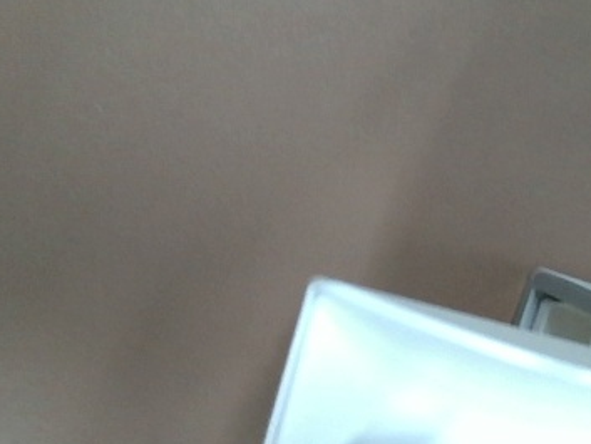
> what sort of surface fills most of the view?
it's a plain, brownish-grey surface with nothing on most of it.
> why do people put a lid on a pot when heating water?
it keeps the heat in so the water boils faster.
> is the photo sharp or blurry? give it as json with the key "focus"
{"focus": "blurry"}
> Distance of pixel [206, 84] from the lens? No need to be exact. Reply in plain English.
Close to 37 centimetres.
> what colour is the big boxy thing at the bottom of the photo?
white, slightly bluish
> Let me know the depth of pixel [200, 429]. No need to be exact. Reply in plain English.
39 centimetres or so.
